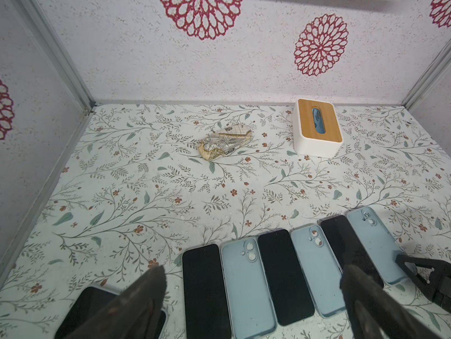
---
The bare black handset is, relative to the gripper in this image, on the right.
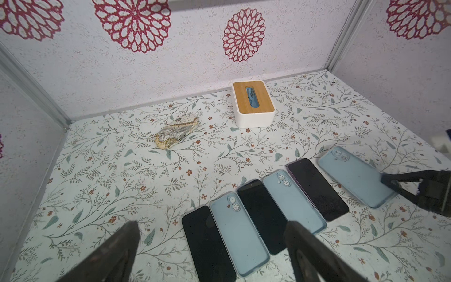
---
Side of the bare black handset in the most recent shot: right.
